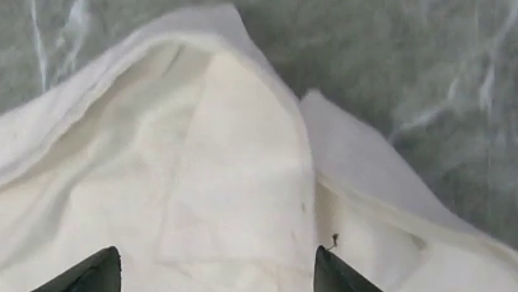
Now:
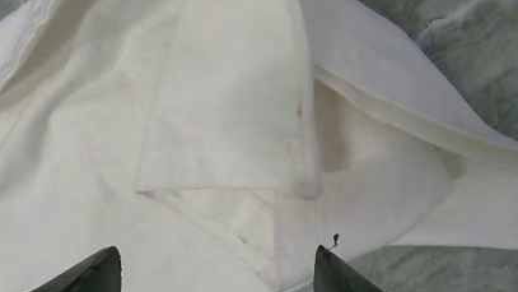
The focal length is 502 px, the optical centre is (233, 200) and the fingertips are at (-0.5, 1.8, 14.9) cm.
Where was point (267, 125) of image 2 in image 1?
[274, 213]
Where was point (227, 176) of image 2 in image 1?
[237, 250]
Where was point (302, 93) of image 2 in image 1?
[305, 192]
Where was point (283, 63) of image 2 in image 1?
[289, 166]
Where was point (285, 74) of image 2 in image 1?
[291, 175]
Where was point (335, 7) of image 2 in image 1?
[329, 120]
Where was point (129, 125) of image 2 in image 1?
[146, 202]
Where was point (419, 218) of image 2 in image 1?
[396, 284]
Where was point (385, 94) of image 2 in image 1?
[370, 193]
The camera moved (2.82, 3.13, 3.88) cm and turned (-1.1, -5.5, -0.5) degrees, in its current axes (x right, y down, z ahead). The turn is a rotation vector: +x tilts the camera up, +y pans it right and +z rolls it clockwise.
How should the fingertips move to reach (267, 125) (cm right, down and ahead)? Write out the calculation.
Match in image 1: (274, 213)
Lens distortion: small
Corrected for the turn = (274, 213) rotated by (1.1, 5.5, 0.5) degrees = (323, 204)
Shift in y = 204 - 125 = 79 px
Pixels from centre = 204 - 200 = 4 px
Depth = (focal length * move down - pixels from centre * move ahead) / shift = (502 * 3.13 - 4 * 3.88) / 79 = (1571.26 - 15.52) / 79 = 1555.74 / 79 = 19.7 cm
Right of the camera = (x - centre x) * depth / focal length = (267 - 233) * 19.7 / 502 = 1.3 cm
Down from the camera = (y - centre y) * depth / focal length = (125 - 200) * 19.7 / 502 = -2.9 cm
Offset = (right, down, depth) - fingertips = (1.3, -2.9, 19.7) - (-0.5, 1.8, 14.9) = (1.8, -4.7, 4.8) cm
Between the fingers? no
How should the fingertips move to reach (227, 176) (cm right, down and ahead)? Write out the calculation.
Match in image 1: (237, 250)
Lens distortion: small
Corrected for the turn = (237, 250) rotated by (1.1, 5.5, 0.5) degrees = (285, 241)
Shift in y = 241 - 176 = 65 px
Pixels from centre = 241 - 200 = 41 px
Depth = (focal length * move down - pixels from centre * move ahead) / shift = (502 * 3.13 - 41 * 3.88) / 65 = (1571.26 - 159.08) / 65 = 1412.18 / 65 = 21.7 cm
Right of the camera = (x - centre x) * depth / focal length = (227 - 233) * 21.7 / 502 = -0.3 cm
Down from the camera = (y - centre y) * depth / focal length = (176 - 200) * 21.7 / 502 = -1.0 cm
Offset = (right, down, depth) - fingertips = (-0.3, -1.0, 21.7) - (-0.5, 1.8, 14.9) = (0.2, -2.8, 6.8) cm
Between the fingers? no
